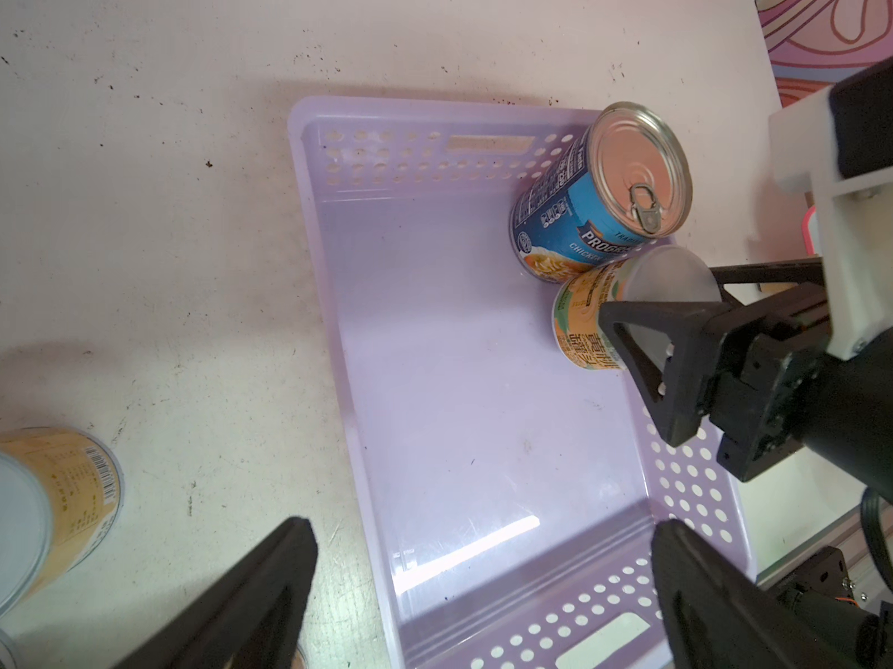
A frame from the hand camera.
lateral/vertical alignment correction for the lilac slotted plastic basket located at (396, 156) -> 0.054 m to the left, then 0.072 m up
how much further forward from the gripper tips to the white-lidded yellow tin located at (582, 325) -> 0.180 m
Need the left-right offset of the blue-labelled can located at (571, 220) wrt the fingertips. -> 0.061 m to the right
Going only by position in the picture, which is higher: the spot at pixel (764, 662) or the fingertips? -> the fingertips
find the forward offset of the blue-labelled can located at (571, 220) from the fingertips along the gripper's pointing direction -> 0.195 m
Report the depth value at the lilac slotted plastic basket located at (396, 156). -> 0.239 m
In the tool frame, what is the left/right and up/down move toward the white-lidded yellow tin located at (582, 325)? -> 0.074 m to the right, then 0.032 m down
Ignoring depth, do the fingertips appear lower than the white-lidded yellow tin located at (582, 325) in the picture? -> yes
